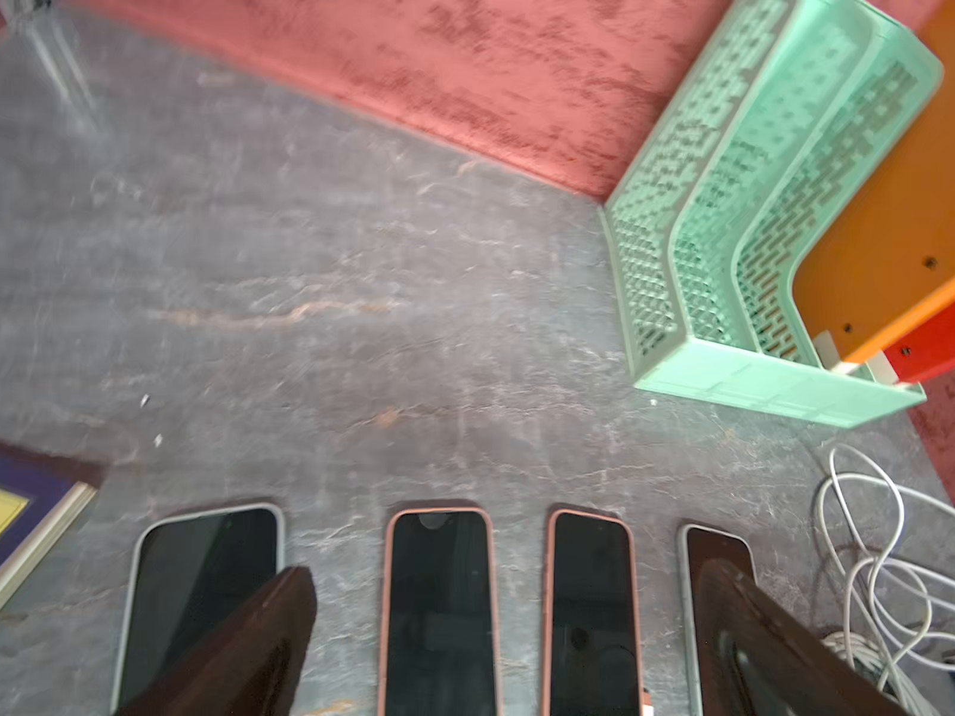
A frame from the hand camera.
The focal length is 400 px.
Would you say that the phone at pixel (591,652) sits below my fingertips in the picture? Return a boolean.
true
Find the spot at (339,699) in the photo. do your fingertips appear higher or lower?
higher
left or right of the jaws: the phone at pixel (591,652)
right
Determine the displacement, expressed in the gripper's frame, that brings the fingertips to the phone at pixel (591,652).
2.4 inches to the right / 8.6 inches down / 4.0 inches forward
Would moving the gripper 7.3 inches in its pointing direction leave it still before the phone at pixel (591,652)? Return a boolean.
false
